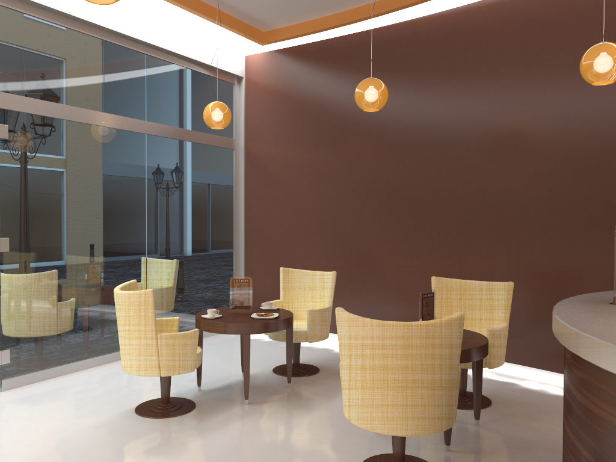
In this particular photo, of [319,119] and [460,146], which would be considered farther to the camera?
[319,119]

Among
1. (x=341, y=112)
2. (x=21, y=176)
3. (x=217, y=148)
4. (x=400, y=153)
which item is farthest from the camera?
(x=217, y=148)

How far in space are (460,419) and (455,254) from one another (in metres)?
2.07

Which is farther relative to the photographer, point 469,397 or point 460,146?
point 460,146

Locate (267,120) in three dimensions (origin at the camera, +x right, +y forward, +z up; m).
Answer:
(-0.55, 7.22, 1.49)

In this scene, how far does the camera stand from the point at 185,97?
21.6 feet

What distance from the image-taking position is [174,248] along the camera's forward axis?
254 inches

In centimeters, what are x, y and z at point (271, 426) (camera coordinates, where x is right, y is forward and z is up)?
(-27, 395, -145)

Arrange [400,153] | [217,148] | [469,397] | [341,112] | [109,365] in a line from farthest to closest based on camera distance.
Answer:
[217,148] > [341,112] > [400,153] > [109,365] > [469,397]

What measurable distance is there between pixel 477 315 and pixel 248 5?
4247mm

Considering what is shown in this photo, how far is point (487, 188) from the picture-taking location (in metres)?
5.49

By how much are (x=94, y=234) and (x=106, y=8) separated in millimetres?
2321

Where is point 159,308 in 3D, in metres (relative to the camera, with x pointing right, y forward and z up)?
(-1.75, 6.26, -0.91)

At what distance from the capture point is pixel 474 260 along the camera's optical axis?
5.59 metres

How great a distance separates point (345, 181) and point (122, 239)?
2694mm

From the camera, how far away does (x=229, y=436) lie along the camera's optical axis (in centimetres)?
376

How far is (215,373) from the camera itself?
531 centimetres

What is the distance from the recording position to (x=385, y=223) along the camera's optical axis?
626 centimetres

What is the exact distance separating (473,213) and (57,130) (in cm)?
424

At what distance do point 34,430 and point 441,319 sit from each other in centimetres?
303

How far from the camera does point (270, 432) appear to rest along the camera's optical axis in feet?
12.5

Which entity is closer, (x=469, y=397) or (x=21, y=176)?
(x=469, y=397)

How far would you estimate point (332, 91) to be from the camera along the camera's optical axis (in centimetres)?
666
